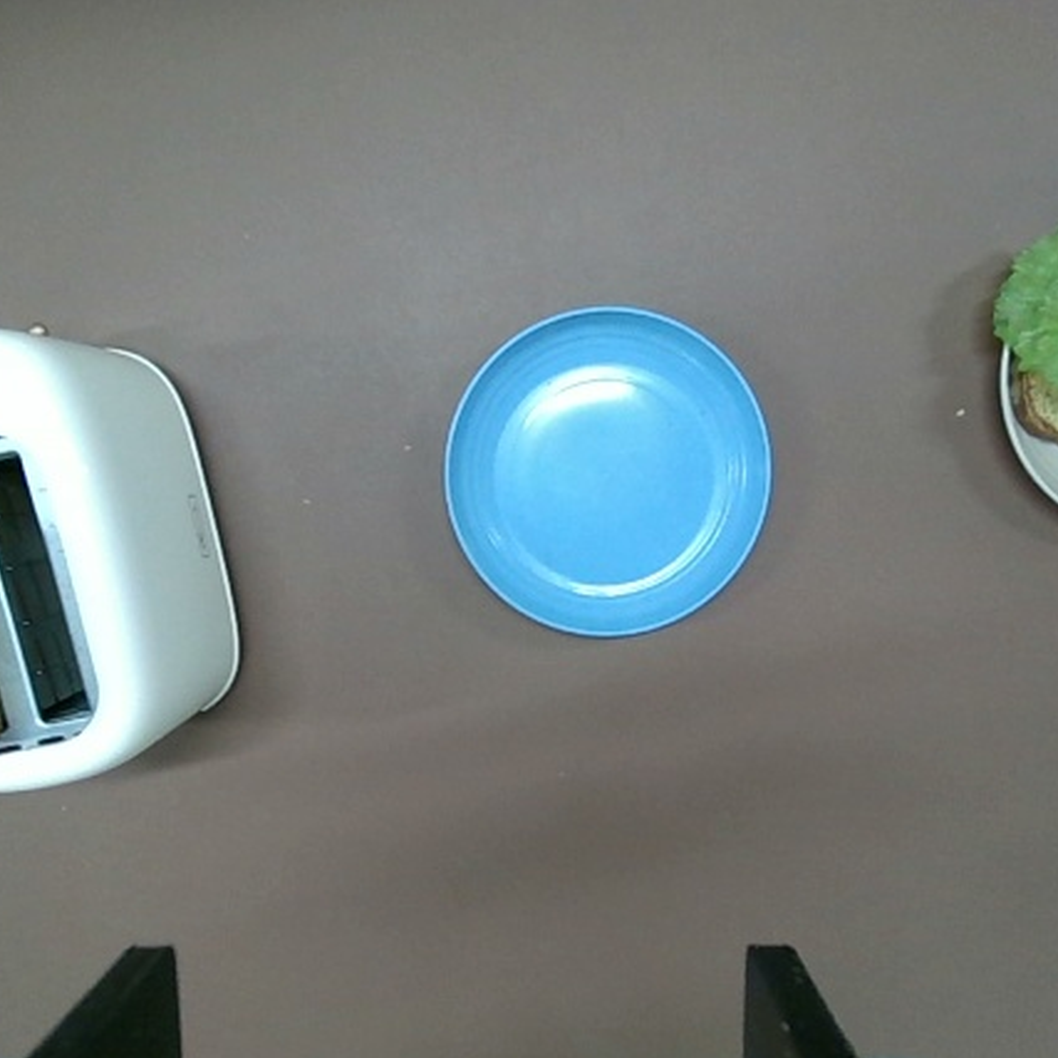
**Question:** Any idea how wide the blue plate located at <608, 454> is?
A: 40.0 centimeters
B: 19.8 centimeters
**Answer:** B

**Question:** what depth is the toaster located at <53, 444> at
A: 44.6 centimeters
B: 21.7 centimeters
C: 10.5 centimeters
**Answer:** A

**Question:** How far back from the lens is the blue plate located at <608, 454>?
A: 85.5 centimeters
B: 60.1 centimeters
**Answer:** B

